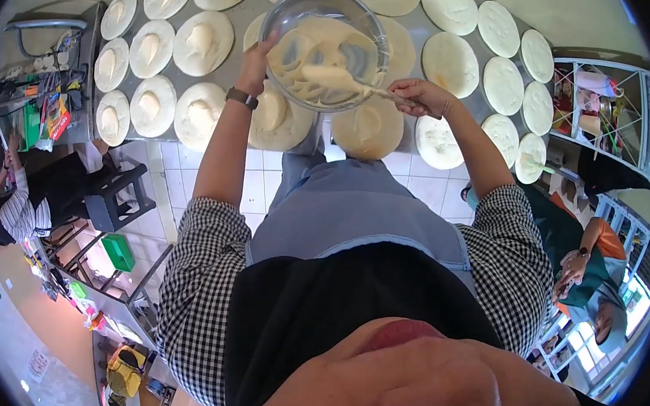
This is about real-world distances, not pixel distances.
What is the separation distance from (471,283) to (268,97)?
564 millimetres

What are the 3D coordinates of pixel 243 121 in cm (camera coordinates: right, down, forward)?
(-13.3, -13.3, 35.5)

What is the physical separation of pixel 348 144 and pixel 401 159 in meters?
0.860

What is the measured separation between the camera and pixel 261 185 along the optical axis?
1392mm

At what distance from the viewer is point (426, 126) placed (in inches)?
23.40

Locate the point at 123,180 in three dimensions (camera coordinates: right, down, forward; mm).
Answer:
(-1537, -151, 1312)

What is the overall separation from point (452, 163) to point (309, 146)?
1.440ft

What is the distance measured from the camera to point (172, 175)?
4.565 ft

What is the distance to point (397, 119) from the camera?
0.581 meters

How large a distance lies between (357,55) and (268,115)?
0.267 m

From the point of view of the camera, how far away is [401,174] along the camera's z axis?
139.8cm

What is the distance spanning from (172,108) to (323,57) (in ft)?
1.539

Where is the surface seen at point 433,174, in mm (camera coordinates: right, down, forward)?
(695, -173, 1393)

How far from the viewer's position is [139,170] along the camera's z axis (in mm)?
1326

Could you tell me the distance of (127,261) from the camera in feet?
5.537

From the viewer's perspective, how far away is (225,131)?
0.339 meters

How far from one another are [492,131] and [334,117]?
516 mm

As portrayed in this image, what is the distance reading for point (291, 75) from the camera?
0.431 meters
